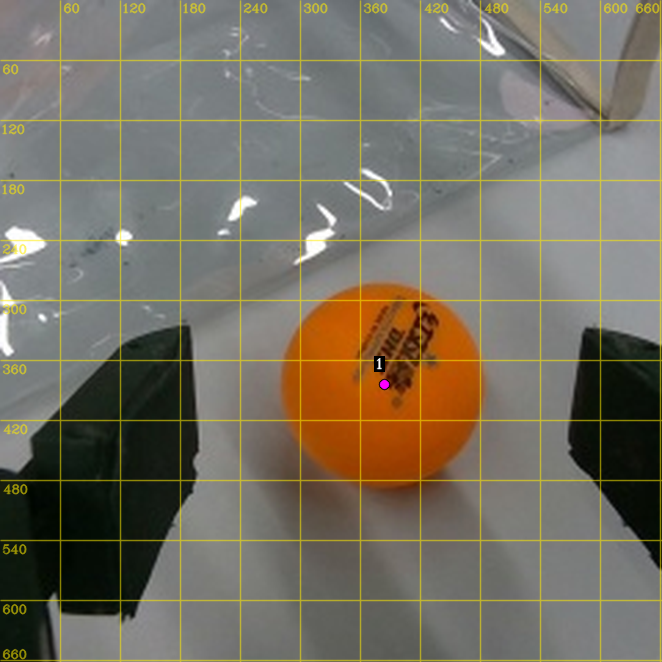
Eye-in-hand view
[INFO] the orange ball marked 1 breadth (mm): 37
